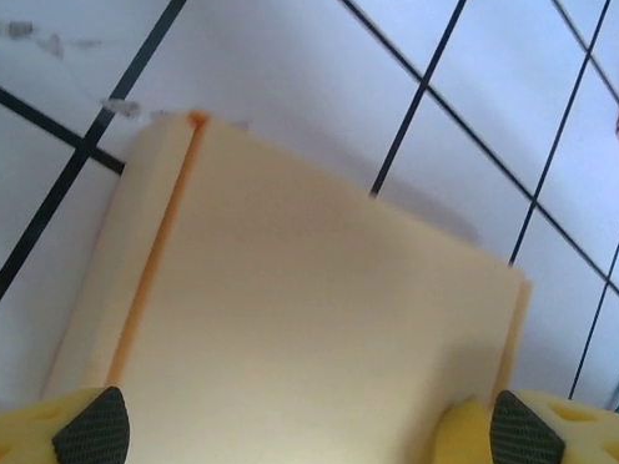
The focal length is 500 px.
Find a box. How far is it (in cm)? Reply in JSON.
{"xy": [305, 331], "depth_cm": 14.4}
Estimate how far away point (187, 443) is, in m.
0.127
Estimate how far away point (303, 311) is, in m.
0.143
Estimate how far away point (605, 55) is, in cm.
29.6
